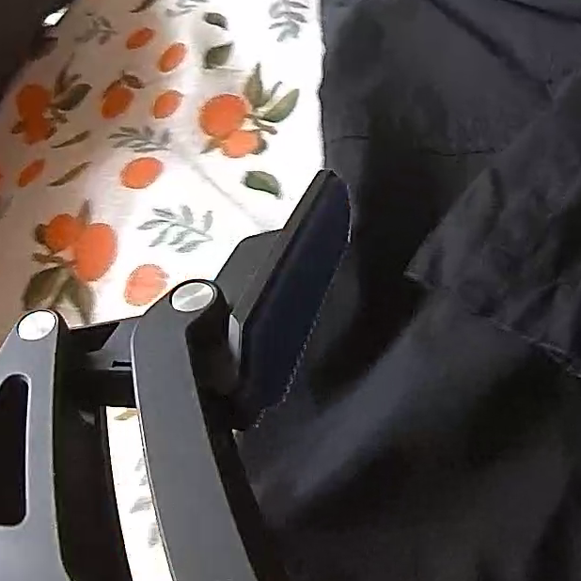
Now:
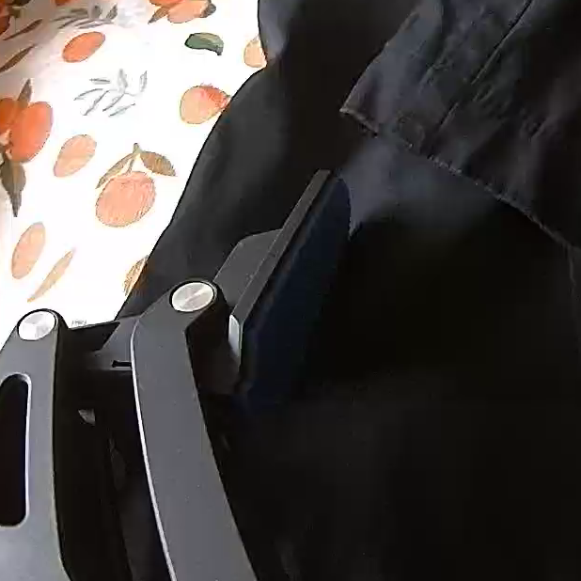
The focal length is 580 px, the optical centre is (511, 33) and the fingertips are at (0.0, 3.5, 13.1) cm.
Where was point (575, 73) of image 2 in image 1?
out of view
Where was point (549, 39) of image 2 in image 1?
out of view
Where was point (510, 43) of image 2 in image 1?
[551, 222]
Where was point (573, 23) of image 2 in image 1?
out of view
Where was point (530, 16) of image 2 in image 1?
[568, 199]
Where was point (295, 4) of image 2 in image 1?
[360, 174]
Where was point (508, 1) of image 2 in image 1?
[549, 183]
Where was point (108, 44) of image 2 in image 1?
[168, 174]
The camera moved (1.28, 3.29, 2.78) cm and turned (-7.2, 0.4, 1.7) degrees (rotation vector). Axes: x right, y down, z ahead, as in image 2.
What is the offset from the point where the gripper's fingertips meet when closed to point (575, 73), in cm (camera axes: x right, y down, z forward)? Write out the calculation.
Match in image 1: out of view, so can't triangulate
Estimated depth ≈ 14.0 cm
Right of the camera = (x - centre x) · depth / focal length = (575 - 511) · 14.0 / 580 = 1.5 cm
Down from the camera = (y - centre y) · depth / focal length = (73 - 33) · 14.0 / 580 = 1.0 cm
Offset = (right, down, depth) - fingertips = (1.5, 1.0, 14.0) - (0.0, 3.5, 13.1) = (1.5, -2.5, 0.9) cm
Between the fingers? no
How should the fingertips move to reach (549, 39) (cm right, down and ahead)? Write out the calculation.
Match in image 1: out of view, so can't triangulate
Estimated depth ≈ 14.2 cm
Right of the camera = (x - centre x) · depth / focal length = (549 - 511) · 14.2 / 580 = 0.9 cm
Down from the camera = (y - centre y) · depth / focal length = (39 - 33) · 14.2 / 580 = 0.1 cm
Offset = (right, down, depth) - fingertips = (0.9, 0.1, 14.2) - (0.0, 3.5, 13.1) = (0.9, -3.4, 1.1) cm
Between the fingers? no
